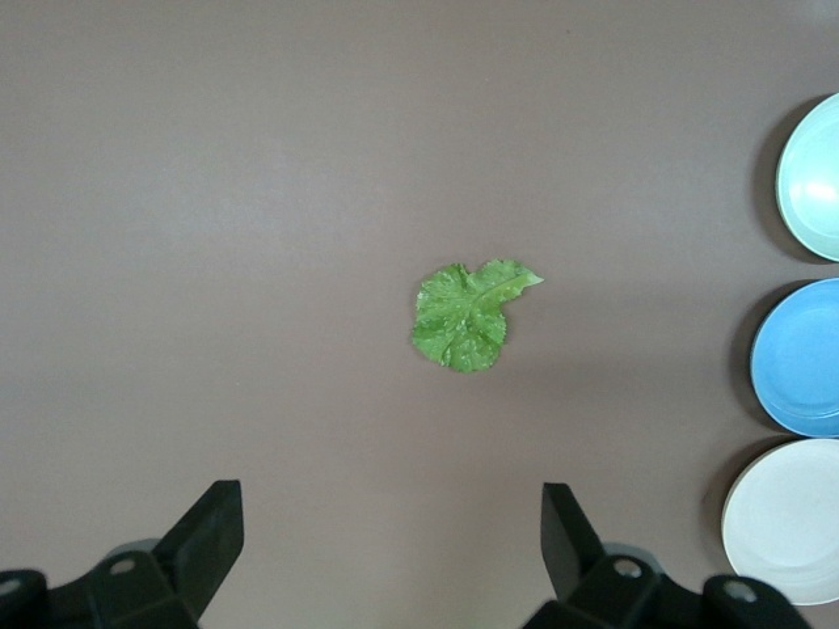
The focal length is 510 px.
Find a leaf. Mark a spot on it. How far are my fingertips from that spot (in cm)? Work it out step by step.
Where the fingertips would meet: pixel (391, 512), depth ≈ 16.4 cm
Leaf: pixel (462, 324), depth ≈ 62.1 cm
Forward = object depth − fingertip depth = 62.1 − 16.4 = 45.7 cm
Right of the fingertips ≈ 5.7 cm
Down from the fingertips ≈ -5.7 cm
Total distance = √(forward² + right² + down²) = √(45.7² + 5.7² + (-5.7)²) = 46.4 cm
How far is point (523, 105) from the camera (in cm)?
58.9
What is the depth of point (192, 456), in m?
0.651
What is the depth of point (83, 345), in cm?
62.9
